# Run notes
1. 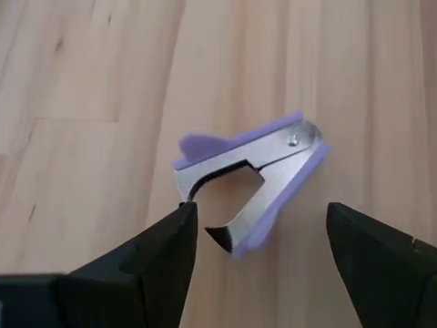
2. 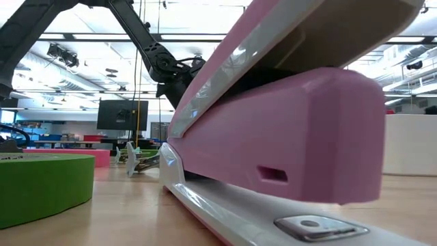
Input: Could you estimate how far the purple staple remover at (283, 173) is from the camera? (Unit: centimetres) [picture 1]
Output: 10.7
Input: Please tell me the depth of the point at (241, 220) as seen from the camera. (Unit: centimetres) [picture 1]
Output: 10.6
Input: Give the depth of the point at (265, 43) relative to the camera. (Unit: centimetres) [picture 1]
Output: 14.1
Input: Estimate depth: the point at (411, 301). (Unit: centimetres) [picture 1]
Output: 6.0
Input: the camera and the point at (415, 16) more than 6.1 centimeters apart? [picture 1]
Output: Yes.
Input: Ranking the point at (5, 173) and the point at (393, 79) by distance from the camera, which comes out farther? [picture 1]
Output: point at (5, 173)
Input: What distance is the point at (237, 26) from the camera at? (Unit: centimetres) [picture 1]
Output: 14.6
